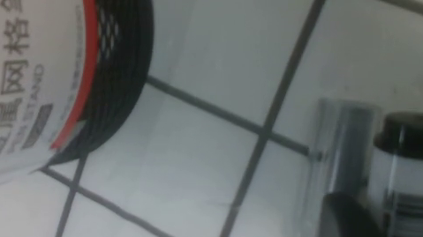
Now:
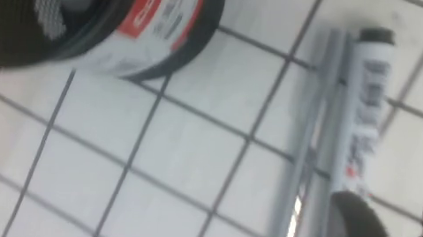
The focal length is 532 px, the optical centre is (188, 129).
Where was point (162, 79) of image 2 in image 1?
[75, 164]
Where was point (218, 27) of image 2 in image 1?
[147, 80]
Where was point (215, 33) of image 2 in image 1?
[143, 89]
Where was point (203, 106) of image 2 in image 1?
[139, 205]
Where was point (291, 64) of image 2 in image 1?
[271, 145]
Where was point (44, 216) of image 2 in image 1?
out of view
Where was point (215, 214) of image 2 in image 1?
out of view
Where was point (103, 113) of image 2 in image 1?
out of view
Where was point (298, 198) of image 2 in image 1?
out of view
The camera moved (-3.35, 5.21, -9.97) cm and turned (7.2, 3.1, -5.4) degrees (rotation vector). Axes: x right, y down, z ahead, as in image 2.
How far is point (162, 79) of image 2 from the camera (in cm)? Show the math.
In image 1: (75, 164)
Lens distortion: small
With the camera's turn undone = (75, 164) rotated by (-7.2, -3.1, 5.4) degrees = (36, 220)
Parallax in y = 220 - 79 = 141 px
Pixels from centre = 220 - 129 = 91 px
Depth = (focal length · move down - pixels from centre · move ahead) / parallax = (532 · 5.21 - 91 · (-9.97)) / 141 = (2771.72 - (-907.27)) / 141 = 3678.99 / 141 = 26.1 cm
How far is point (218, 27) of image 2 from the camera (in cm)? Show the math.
In image 1: (147, 80)
Lens distortion: small
With the camera's turn undone = (147, 80) rotated by (-7.2, -3.1, 5.4) degrees = (120, 142)
Parallax in y = 142 - 27 = 115 px
Pixels from centre = 142 - 129 = 13 px
Depth = (focal length · move down - pixels from centre · move ahead) / parallax = (532 · 5.21 - 13 · (-9.97)) / 115 = (2771.72 - (-129.61)) / 115 = 2901.33 / 115 = 25.2 cm
